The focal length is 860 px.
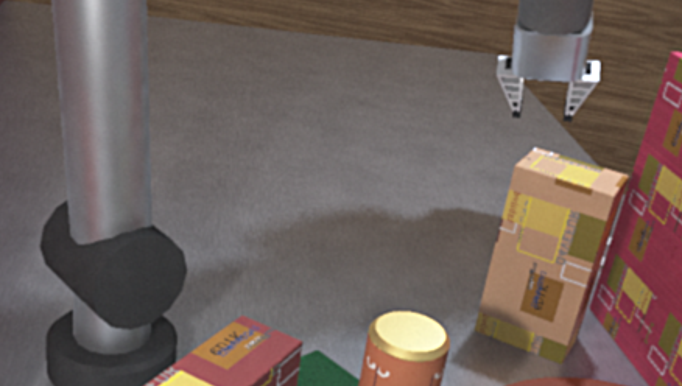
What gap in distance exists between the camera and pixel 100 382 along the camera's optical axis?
0.63 meters

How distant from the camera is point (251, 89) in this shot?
1.37m

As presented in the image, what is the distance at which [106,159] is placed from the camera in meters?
0.57

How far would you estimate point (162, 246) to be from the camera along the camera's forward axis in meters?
0.61

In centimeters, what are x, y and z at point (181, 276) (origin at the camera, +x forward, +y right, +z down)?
(63.8, -11.9, 6.2)

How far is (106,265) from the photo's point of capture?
23.14 inches

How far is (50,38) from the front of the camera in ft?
4.82

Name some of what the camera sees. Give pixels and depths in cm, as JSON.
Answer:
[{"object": "box", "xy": [548, 252], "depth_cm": 74.6}]

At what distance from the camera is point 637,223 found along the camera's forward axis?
79.7 cm

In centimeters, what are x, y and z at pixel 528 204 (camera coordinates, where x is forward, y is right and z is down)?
(74.2, 16.2, 1.0)

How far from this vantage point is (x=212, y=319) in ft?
2.51
